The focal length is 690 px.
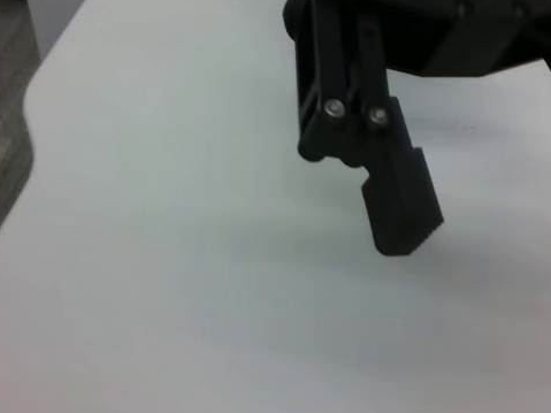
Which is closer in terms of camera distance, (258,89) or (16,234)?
(16,234)

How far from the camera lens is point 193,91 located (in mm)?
319

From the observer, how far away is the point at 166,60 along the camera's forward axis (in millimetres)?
333

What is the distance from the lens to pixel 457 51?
0.17m

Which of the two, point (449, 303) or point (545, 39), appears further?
point (449, 303)

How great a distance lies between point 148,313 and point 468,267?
11.8 centimetres

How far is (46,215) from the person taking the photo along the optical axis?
264 mm

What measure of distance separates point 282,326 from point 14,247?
101 mm

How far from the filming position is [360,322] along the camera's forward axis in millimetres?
241

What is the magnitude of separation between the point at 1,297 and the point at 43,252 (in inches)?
0.85

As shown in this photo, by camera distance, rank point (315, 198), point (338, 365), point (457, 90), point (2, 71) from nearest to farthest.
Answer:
point (338, 365) → point (315, 198) → point (457, 90) → point (2, 71)

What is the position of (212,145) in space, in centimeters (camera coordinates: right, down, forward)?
(-2.7, -2.6, 29.6)

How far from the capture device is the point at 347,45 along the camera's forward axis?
0.16 m

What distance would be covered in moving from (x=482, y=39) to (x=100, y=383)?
0.15 meters

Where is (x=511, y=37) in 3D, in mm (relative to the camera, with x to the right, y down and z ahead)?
(58, -42, 172)

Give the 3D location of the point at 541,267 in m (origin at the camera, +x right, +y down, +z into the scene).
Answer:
(0.099, 0.023, 0.263)

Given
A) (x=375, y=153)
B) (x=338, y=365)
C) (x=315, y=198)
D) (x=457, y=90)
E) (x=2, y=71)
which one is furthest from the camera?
(x=2, y=71)

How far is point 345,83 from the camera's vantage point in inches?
6.13

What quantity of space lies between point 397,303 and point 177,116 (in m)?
0.13

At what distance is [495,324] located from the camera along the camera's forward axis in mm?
245

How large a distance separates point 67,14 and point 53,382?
653mm

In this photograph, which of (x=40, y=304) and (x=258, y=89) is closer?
(x=40, y=304)

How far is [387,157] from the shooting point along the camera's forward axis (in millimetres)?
149
